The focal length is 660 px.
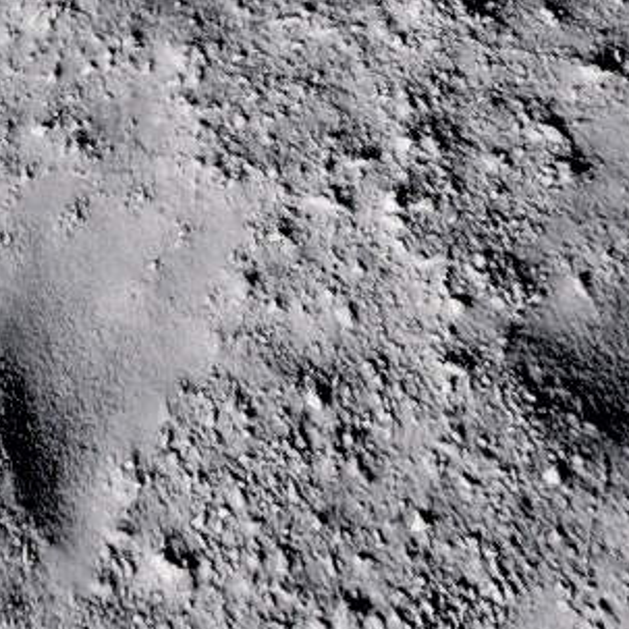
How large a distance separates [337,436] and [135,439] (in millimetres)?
902

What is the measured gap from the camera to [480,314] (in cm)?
259

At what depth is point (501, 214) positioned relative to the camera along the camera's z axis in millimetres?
2664

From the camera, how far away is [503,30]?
2.90 metres

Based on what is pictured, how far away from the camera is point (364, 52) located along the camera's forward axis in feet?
10.3

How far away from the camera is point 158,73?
3.56m

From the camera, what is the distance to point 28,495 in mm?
3096

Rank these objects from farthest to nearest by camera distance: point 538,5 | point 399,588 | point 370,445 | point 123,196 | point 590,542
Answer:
point 123,196 → point 538,5 → point 370,445 → point 399,588 → point 590,542

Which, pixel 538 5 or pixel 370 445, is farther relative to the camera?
pixel 538 5

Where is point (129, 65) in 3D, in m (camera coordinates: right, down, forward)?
(-0.98, -1.37, 3.65)

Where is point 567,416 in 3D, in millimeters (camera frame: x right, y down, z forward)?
(934, 366, 2366)

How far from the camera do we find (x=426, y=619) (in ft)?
7.77

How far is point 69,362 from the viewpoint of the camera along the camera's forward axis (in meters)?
3.22

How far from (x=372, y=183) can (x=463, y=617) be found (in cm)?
175

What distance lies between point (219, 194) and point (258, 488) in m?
1.37

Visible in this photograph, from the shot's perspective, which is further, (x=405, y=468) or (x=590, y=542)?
(x=405, y=468)

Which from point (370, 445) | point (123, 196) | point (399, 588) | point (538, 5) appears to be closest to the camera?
point (399, 588)

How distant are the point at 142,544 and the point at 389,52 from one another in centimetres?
242

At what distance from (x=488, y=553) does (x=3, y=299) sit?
2.57 m

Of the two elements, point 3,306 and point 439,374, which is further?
point 3,306

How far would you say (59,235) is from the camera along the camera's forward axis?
3.47 meters

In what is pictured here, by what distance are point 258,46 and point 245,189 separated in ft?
2.71

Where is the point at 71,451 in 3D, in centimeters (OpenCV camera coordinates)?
(-103, 58, 308)
